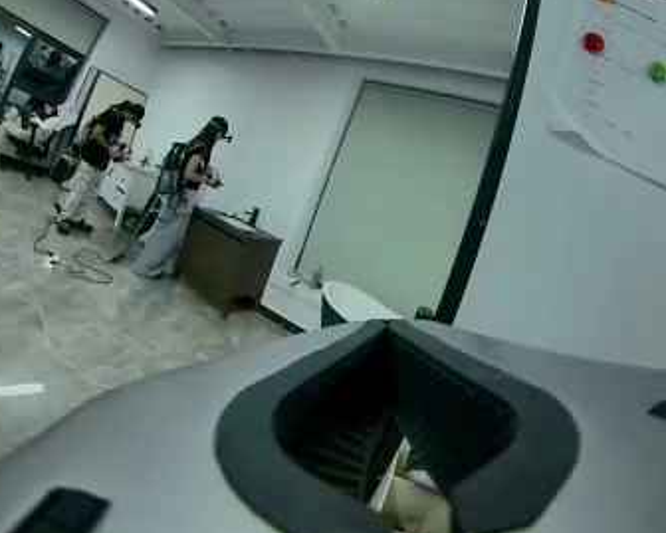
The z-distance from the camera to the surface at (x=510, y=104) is 28 cm.
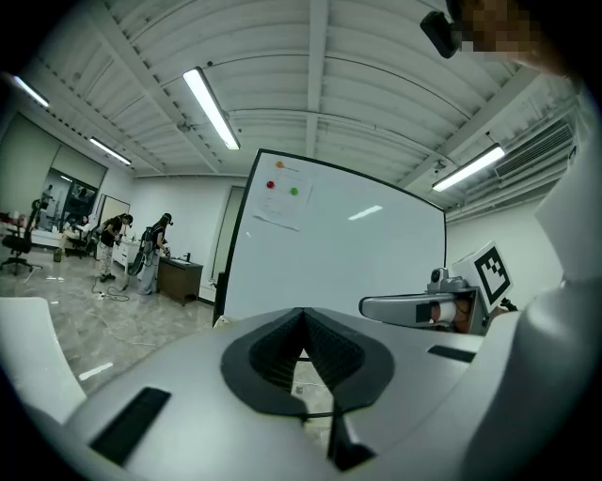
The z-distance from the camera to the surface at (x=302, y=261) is 55 cm.
